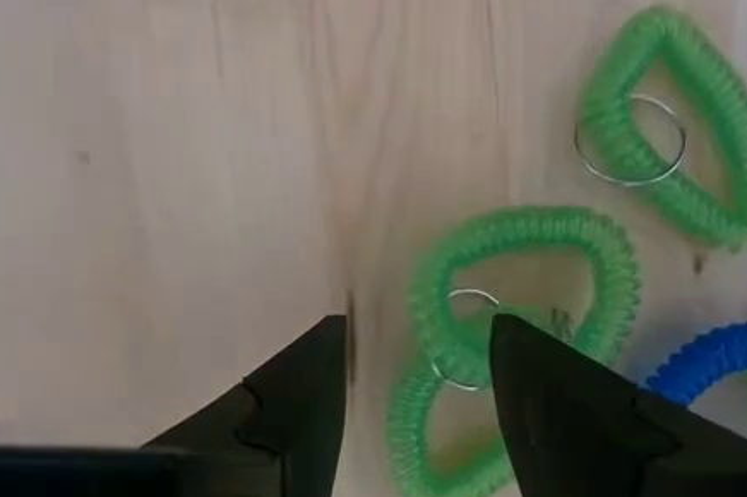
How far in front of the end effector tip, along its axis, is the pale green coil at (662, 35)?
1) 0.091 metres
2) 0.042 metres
2
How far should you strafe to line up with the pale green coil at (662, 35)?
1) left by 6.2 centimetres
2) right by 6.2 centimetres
2
